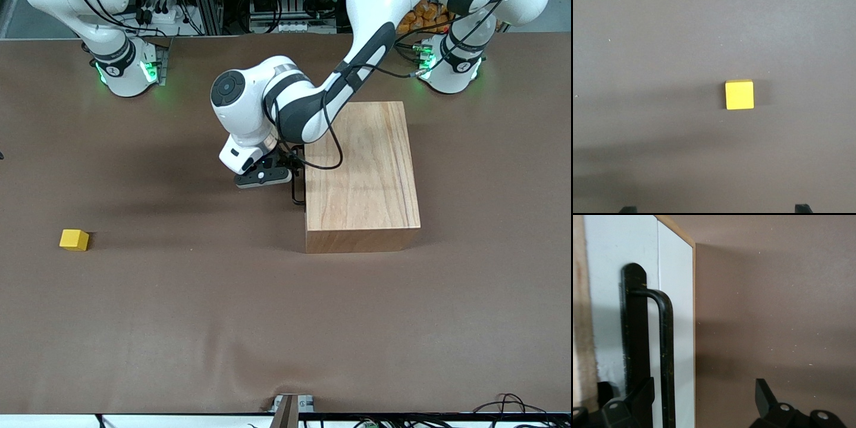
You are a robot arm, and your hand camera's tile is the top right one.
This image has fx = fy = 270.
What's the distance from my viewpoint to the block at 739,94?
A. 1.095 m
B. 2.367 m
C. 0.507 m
C
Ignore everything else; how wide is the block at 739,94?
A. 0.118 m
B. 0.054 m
B
